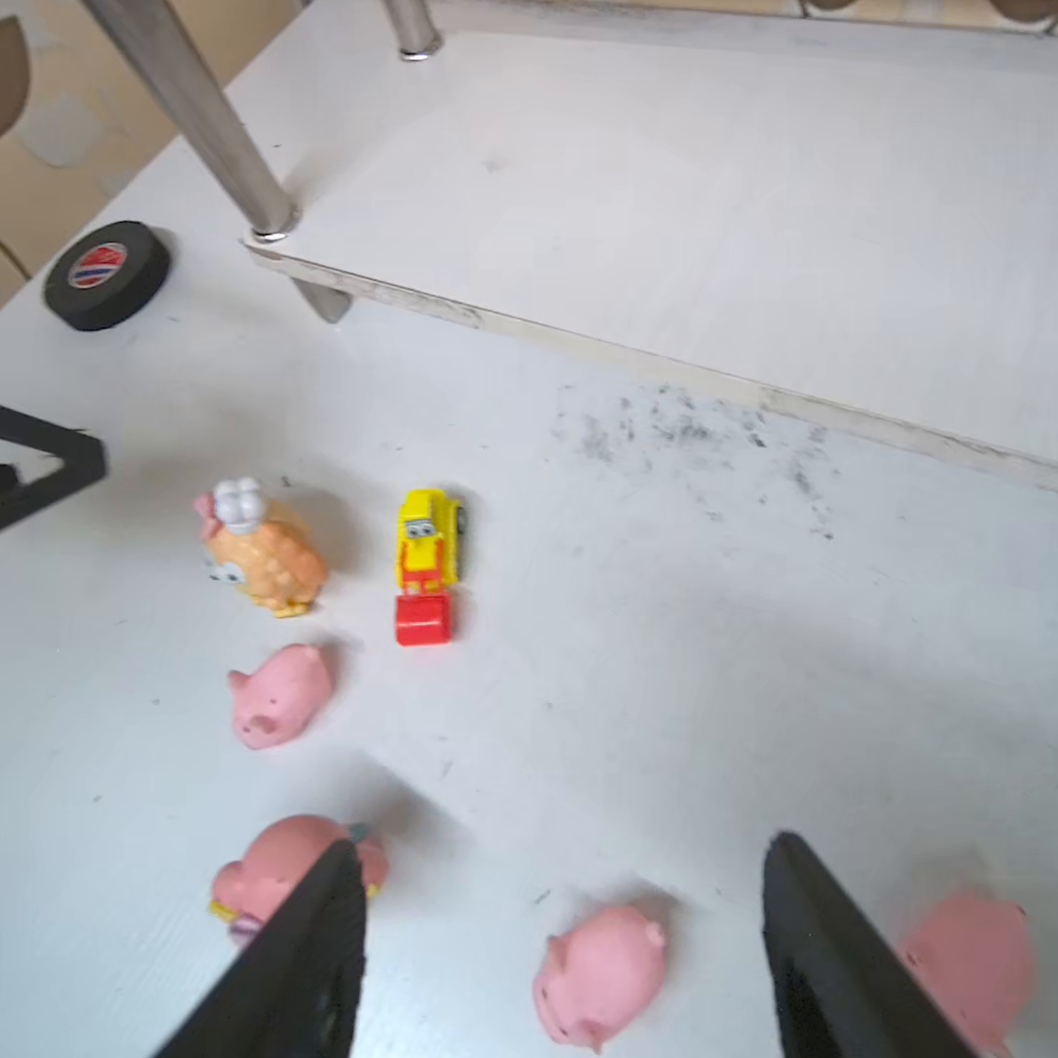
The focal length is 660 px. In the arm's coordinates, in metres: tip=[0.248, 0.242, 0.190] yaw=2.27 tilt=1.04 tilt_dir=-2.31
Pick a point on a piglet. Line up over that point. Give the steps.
Piglet: pixel (596, 973)
Where the gripper would land: (654, 923)
Error right in the picture ≈ -0.020 m
Error up in the picture ≈ -0.013 m
Picture right, in the arm's axes = (cos(yaw), sin(yaw)) = (cos(2.27), sin(2.27)) = (-0.644, 0.765)
Picture up, in the arm's axes = (-sin(yaw), cos(yaw)) = (-0.765, -0.644)
Move = error right * picture right + error up * picture up = -0.020 * (-0.644, 0.765) + (-0.013) * (-0.765, -0.644) = (0.023, -0.007) m
New position = tip + move = (0.248, 0.242) + (0.023, -0.007) = (0.271, 0.235) m
Length of the move = sqrt(0.023^2 + (-0.007)^2) = 0.024 m
Lined up before the move (within 0.02 m)? 0.024 >= 0.02, so no
